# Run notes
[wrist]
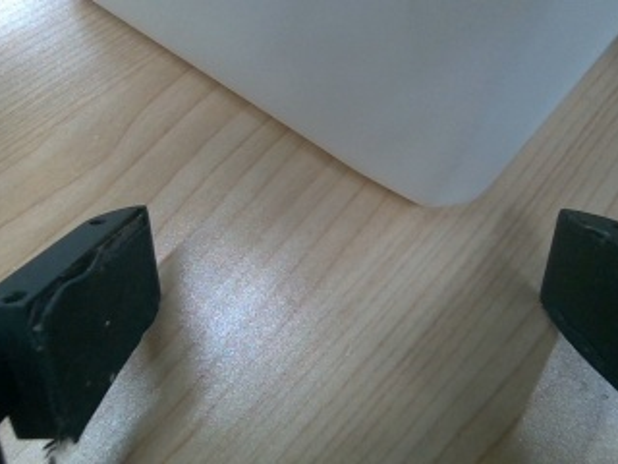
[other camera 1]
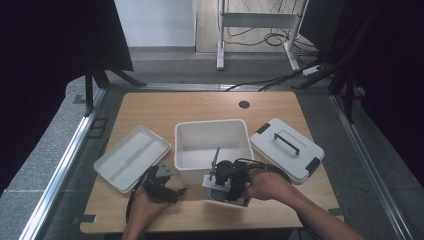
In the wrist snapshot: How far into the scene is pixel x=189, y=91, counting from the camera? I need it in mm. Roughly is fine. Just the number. 129
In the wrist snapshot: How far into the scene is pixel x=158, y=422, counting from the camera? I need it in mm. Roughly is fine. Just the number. 93
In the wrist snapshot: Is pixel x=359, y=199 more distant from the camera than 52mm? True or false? True.
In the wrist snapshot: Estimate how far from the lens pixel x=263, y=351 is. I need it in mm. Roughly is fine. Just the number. 99
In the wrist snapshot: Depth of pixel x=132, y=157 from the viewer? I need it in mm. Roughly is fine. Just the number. 120
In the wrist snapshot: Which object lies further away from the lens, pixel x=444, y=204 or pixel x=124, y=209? pixel x=444, y=204
